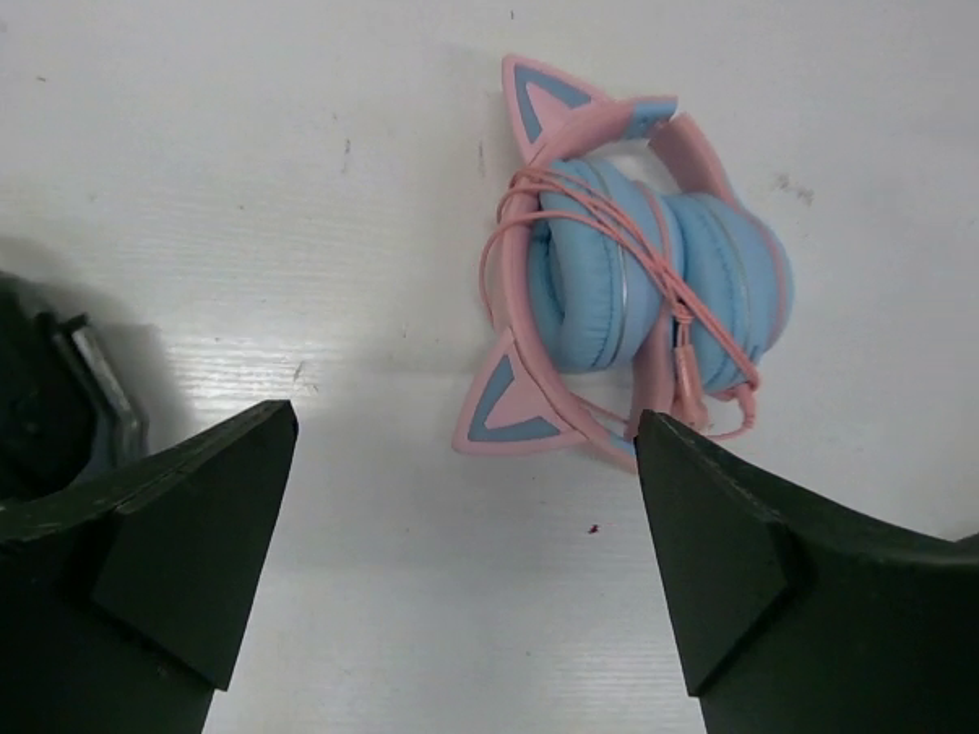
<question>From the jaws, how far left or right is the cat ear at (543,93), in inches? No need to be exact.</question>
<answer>1 right</answer>
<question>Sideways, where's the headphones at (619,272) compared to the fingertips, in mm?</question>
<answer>56 right</answer>
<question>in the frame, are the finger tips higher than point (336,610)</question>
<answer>yep</answer>
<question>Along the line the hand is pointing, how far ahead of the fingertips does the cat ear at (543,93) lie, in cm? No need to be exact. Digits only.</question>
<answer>18</answer>
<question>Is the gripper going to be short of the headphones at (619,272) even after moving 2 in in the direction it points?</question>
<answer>yep</answer>
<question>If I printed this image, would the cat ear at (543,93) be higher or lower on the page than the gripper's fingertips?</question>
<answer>higher</answer>
